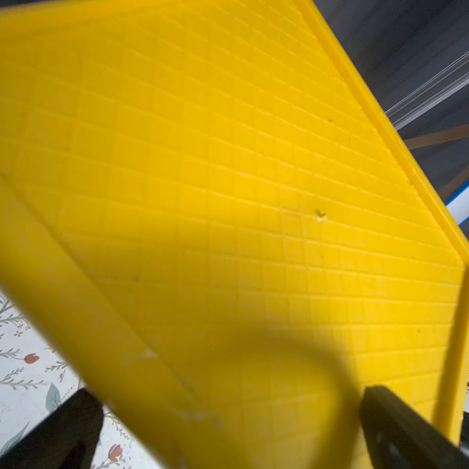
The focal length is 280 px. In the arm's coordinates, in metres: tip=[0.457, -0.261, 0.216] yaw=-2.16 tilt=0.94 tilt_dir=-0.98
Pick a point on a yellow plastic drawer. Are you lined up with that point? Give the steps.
Yellow plastic drawer: at (158, 157)
Going straight down, the gripper lands at: (227, 400)
Error right in the image ≈ -0.037 m
Error up in the image ≈ 0.066 m
Image right, in the arm's axes = (cos(yaw), sin(yaw)) = (cos(-2.16), sin(-2.16)) = (-0.556, -0.831)
Image up, in the arm's axes = (-sin(yaw), cos(yaw)) = (0.831, -0.556)
Move = error right × image right + error up × image up = -0.037 × (-0.556, -0.831) + 0.066 × (0.831, -0.556) = (0.075, -0.006) m
Goal = tip + move = (0.457, -0.261) + (0.075, -0.006) = (0.532, -0.267) m
Length of the move = √(0.075² + (-0.006)²) = 0.075 m
Lined up (within 0.02 m)? 0.075 ≥ 0.02, so no
